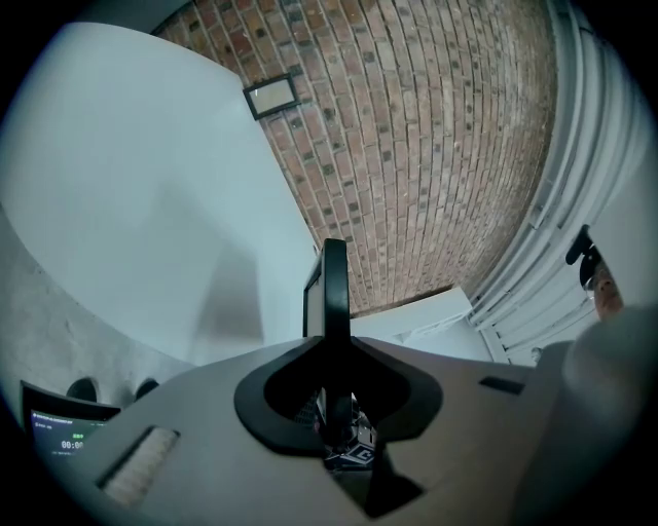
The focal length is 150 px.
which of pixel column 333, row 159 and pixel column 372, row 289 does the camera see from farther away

Pixel column 372, row 289

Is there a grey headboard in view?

Nope

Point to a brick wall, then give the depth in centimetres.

column 433, row 135, 45.8 cm

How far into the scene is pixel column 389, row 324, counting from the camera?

About 134.8 cm

